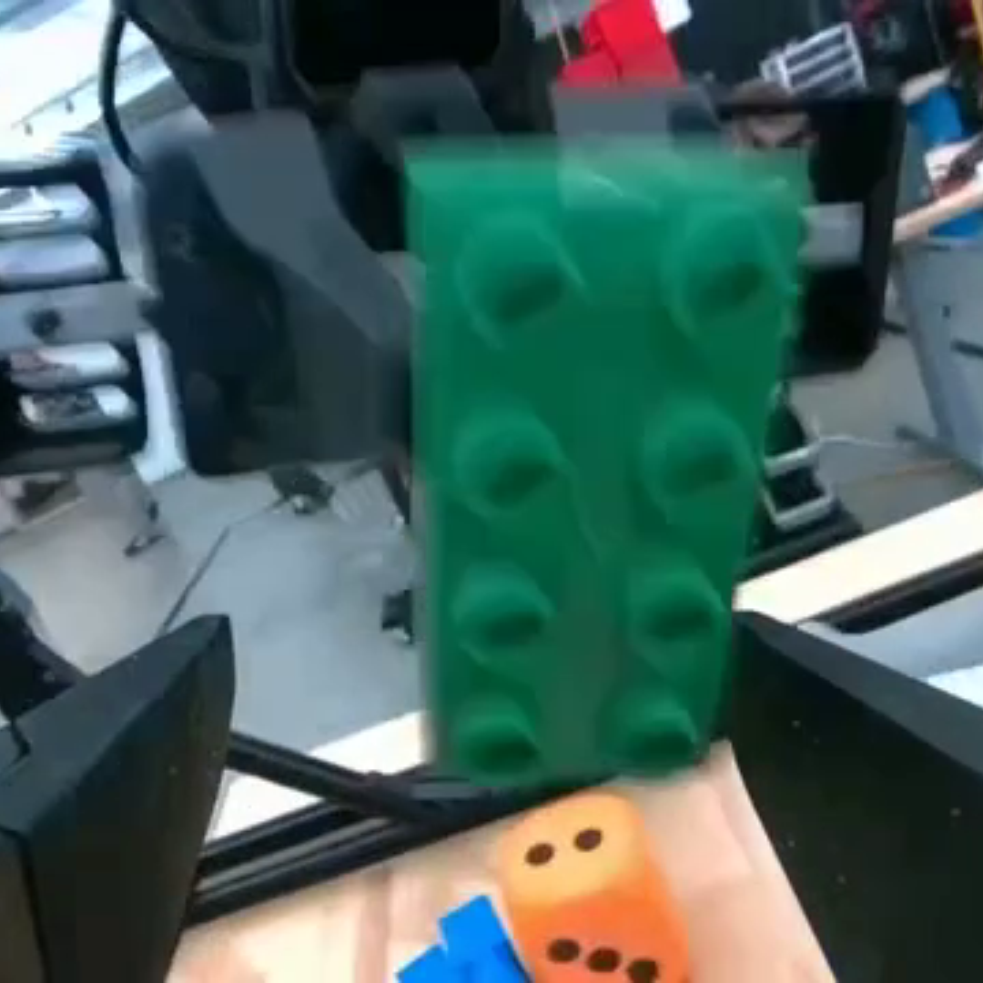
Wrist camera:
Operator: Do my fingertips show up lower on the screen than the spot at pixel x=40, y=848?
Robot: No.
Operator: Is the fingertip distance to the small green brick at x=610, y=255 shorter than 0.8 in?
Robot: No
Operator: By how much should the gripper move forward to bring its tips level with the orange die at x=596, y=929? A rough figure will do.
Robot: It's 0.24 m.
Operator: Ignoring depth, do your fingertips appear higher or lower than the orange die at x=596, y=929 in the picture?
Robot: The fingertips are higher in the picture.
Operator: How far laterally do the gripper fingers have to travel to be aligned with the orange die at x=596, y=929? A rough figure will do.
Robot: 0.10 m to the right to line up with the orange die at x=596, y=929.
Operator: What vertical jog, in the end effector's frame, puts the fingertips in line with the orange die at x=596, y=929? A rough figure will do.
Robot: The up/down move of the end effector in its own frame that lines it up with the orange die at x=596, y=929 is 0.30 m down.
